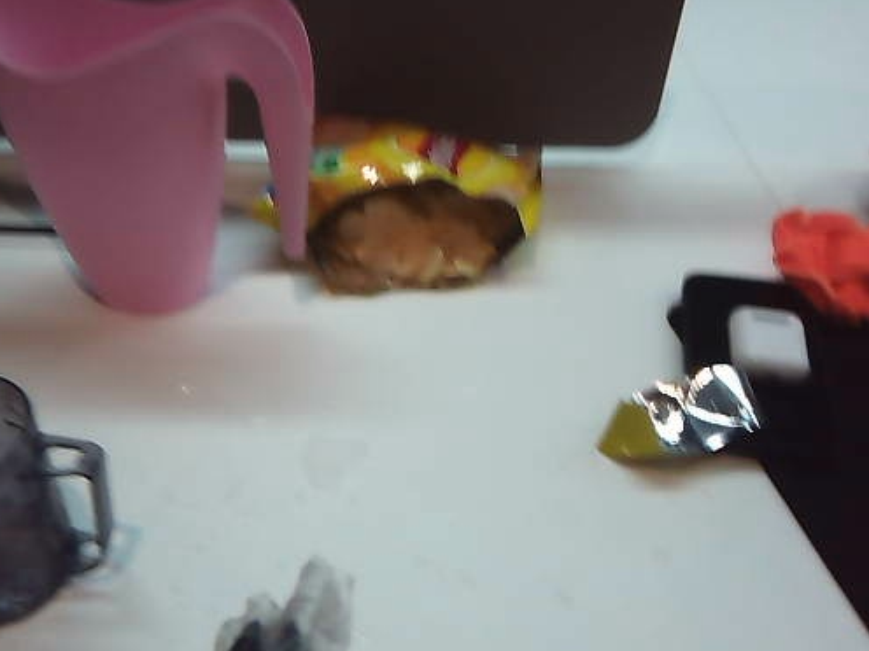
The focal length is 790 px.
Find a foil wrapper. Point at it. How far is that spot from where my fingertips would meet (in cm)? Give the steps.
Where the fingertips would meet: at (271, 638), depth ≈ 9.6 cm
Foil wrapper: at (689, 417), depth ≈ 45.1 cm
Forward = object depth - fingertip depth = 45.1 - 9.6 = 35.5 cm
Right of the fingertips ≈ 20.2 cm
Down from the fingertips ≈ 1.3 cm
Total distance = √(forward² + right² + down²) = √(35.5² + 20.2² + 1.3²) = 40.9 cm
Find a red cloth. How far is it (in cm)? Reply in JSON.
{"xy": [840, 259], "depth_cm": 54.8}
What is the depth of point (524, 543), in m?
0.419
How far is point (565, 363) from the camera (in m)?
0.527
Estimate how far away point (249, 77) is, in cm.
45.3
